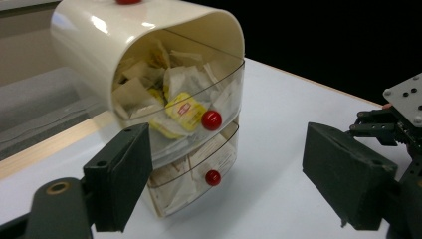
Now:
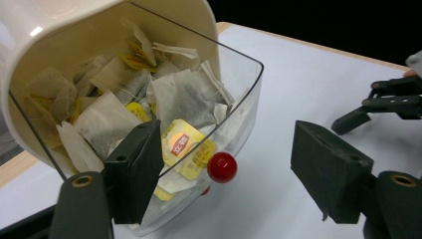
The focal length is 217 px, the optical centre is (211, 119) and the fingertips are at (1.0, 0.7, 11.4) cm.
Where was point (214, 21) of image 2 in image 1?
[242, 39]
